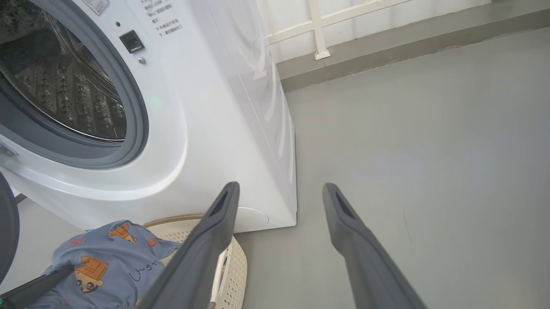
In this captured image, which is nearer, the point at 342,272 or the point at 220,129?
the point at 220,129

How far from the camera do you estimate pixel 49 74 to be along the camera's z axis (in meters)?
0.50

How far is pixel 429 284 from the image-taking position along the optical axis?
340 millimetres

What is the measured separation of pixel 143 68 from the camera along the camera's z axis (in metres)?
0.27

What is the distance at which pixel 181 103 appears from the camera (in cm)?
28.0

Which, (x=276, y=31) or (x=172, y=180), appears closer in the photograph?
(x=172, y=180)

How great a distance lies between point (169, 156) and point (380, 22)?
44.29 inches

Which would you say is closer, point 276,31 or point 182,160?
point 182,160

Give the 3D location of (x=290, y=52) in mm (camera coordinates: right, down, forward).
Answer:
(80, -502, 1020)

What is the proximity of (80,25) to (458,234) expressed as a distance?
25.83 inches

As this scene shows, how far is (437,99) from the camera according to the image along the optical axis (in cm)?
62.3

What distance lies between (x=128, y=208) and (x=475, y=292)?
664 millimetres

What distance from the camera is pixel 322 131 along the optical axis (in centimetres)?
70.3

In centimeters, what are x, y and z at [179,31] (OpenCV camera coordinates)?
(-10.1, -13.2, 22.0)

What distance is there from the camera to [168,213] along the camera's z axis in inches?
18.37

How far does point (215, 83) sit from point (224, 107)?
0.03 m

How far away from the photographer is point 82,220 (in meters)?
0.51
